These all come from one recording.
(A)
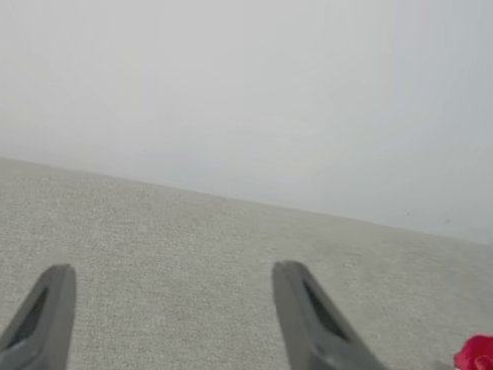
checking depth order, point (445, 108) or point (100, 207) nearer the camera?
point (100, 207)

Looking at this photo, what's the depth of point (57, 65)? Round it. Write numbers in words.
fifty-nine centimetres

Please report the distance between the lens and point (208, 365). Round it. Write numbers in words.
twenty-eight centimetres

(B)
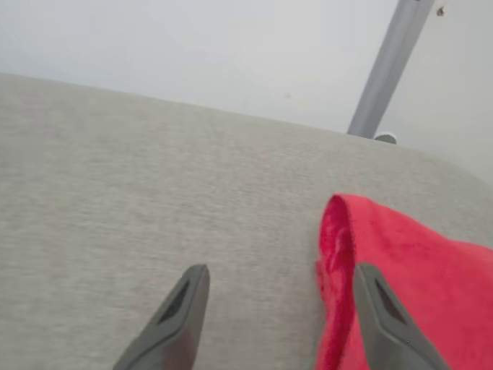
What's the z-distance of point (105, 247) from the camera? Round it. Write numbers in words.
twenty centimetres

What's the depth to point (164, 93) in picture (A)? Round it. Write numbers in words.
sixty-four centimetres

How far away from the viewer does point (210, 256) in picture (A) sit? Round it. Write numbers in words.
thirty-eight centimetres

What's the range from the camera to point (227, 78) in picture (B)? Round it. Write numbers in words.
forty-nine centimetres

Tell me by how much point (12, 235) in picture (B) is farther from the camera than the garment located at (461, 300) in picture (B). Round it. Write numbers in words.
three centimetres

